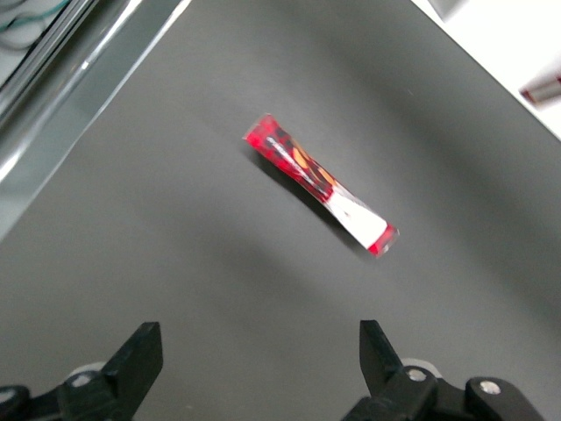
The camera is 505 mm above the table.
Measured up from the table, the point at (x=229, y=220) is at 0 mm.
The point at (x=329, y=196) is 109 mm above the table.
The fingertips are 347 mm off the table.
